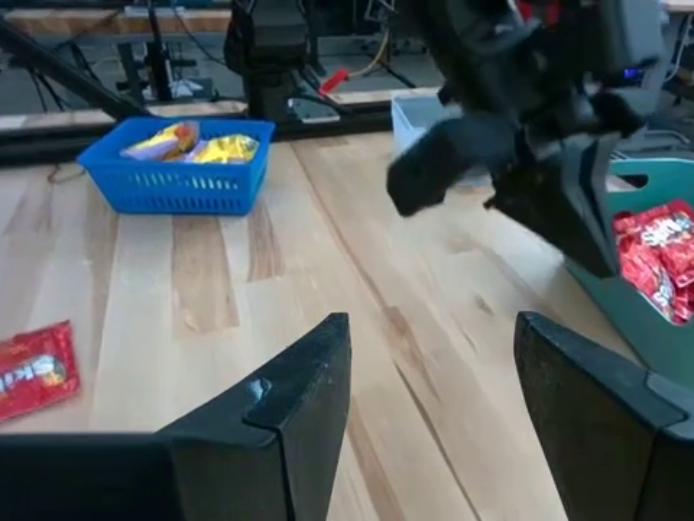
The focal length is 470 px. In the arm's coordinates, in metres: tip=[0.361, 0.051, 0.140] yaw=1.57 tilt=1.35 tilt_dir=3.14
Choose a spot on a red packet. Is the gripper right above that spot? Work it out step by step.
Red packet: pixel (9, 377)
Spot straight below the gripper: below the image
Offset right in the image ≈ -0.236 m
Offset up in the image ≈ 0.106 m
Image right, in the arm's axes = (cos(yaw), sin(yaw)) = (cos(1.57), sin(1.57)) = (0.001, 1.000)
Image up, in the arm's axes = (-sin(yaw), cos(yaw)) = (-1.000, 0.001)
Move = offset right × image right + offset up × image up = -0.236 × (0.001, 1.000) + 0.106 × (-1.000, 0.001) = (-0.106, -0.236) m
Target = tip + move = (0.361, 0.051) + (-0.106, -0.236) = (0.255, -0.185) m
Length of the move = √((-0.106)² + (-0.236)²) = 0.259 m
Lined up (within 0.02 m)? 0.259 ≥ 0.02, so no
